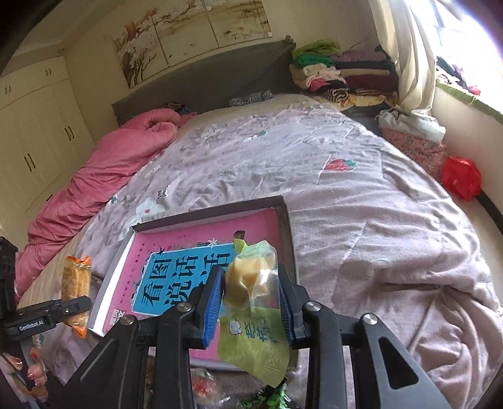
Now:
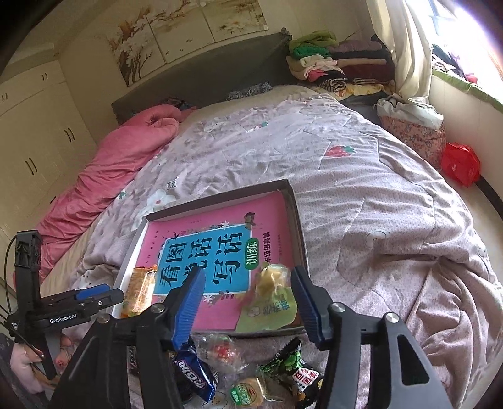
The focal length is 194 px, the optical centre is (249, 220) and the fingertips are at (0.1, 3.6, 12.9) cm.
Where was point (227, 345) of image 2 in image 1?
[205, 380]
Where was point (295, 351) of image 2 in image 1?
[279, 390]
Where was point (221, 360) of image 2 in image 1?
[199, 394]
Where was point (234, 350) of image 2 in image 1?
[213, 384]
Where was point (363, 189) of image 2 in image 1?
[365, 209]
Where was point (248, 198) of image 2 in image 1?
[239, 215]
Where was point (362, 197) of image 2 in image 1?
[363, 218]
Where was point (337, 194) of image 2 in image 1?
[336, 214]
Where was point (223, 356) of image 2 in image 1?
[201, 390]
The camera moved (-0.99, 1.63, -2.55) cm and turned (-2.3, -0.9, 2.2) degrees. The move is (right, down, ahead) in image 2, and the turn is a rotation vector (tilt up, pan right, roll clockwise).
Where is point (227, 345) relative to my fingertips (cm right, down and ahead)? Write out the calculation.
In image 1: (205, 380)
Lens distortion: too large to triangulate
Estimated depth ≈ 15.3 cm
Right of the camera ≈ -2.0 cm
Down from the camera ≈ 11.8 cm
From the fingertips = (right, down, depth) - fingertips = (-2.0, 11.8, 15.3) - (0.1, 3.6, 12.9) = (-2.1, 8.2, 2.4) cm
Between the fingers? no
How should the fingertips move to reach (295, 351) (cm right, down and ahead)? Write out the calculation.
In image 1: (279, 390)
Lens distortion: too large to triangulate
Estimated depth ≈ 14.7 cm
Right of the camera ≈ 4.3 cm
Down from the camera ≈ 12.4 cm
From the fingertips = (right, down, depth) - fingertips = (4.3, 12.4, 14.7) - (0.1, 3.6, 12.9) = (4.2, 8.8, 1.8) cm
Between the fingers? no
